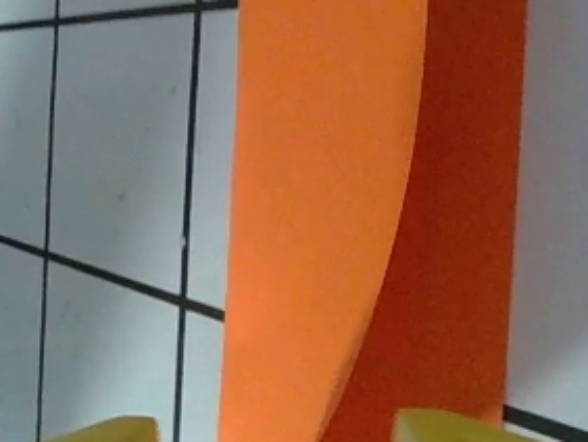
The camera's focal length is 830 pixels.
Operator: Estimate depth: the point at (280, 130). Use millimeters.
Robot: Roughly 236 mm from the viewpoint.
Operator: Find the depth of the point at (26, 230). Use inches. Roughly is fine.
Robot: I'd say 14 in.
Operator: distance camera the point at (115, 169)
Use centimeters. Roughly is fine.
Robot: Roughly 31 cm.
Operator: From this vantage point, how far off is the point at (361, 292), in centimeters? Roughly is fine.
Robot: Close to 22 cm.
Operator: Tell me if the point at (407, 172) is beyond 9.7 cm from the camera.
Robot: Yes.
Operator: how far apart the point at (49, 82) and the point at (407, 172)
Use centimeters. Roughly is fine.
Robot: About 20 cm, straight-line.
